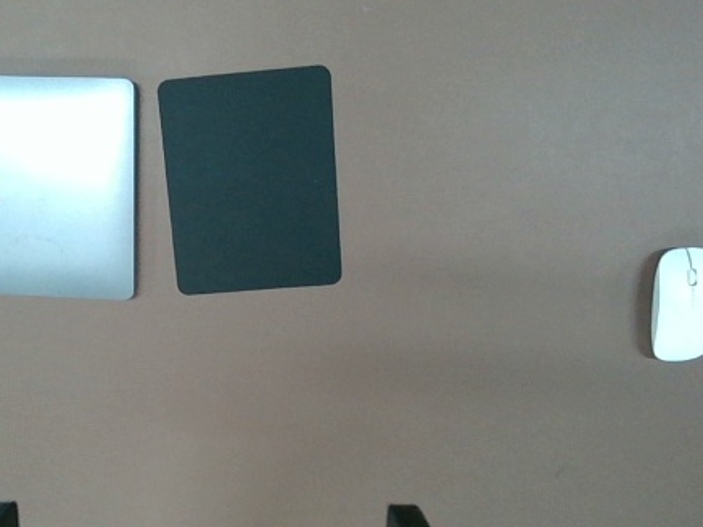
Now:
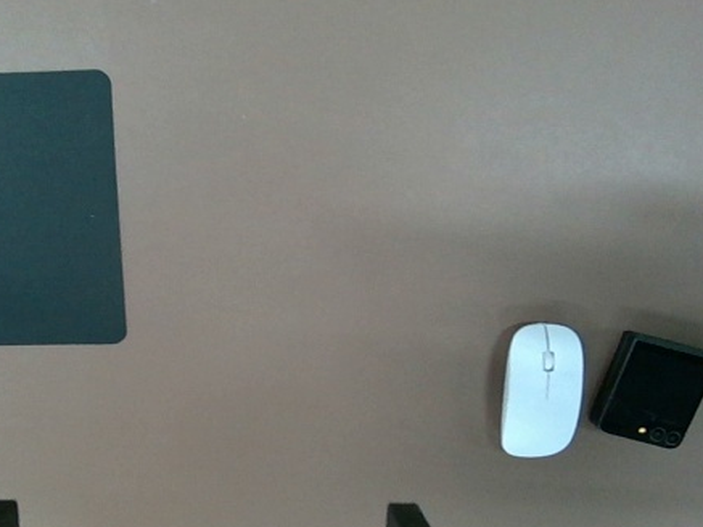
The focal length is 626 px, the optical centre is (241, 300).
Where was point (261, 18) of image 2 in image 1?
[449, 17]
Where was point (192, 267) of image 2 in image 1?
[394, 218]
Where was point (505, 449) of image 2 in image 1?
[656, 354]
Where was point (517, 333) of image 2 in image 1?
[663, 256]
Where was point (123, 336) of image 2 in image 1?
[338, 278]
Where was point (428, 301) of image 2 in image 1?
[586, 235]
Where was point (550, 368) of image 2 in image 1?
[694, 284]
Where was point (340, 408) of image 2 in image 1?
[515, 328]
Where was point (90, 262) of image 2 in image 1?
[313, 219]
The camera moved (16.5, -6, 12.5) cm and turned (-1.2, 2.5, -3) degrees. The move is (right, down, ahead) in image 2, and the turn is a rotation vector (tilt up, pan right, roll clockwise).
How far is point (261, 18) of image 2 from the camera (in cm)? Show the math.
Same point in image 1: (449, 17)
Lens distortion: small
With the camera's turn undone = (449, 17) rotated by (1.2, -2.5, 3) degrees = (436, 16)
Parallax in x = 436 − 261 = 175 px
Pixels from centre = 436 − 241 = 195 px
Depth = (focal length × move right − pixels from centre × move ahead) / parallax = (626 × 16.5 − 195 × 12.5) / 175 = (10329 − 2437.5) / 175 = 7891.5 / 175 = 45.1 cm
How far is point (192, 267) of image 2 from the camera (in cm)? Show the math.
Same point in image 1: (394, 218)
Lens distortion: small
With the camera's turn undone = (394, 218) rotated by (1.2, -2.5, 3) degrees = (370, 213)
Parallax in x = 370 − 192 = 178 px
Pixels from centre = 370 − 241 = 129 px
Depth = (focal length × move right − pixels from centre × move ahead) / parallax = (626 × 16.5 − 129 × 12.5) / 178 = (10329 − 1612.5) / 178 = 8716.5 / 178 = 49.0 cm
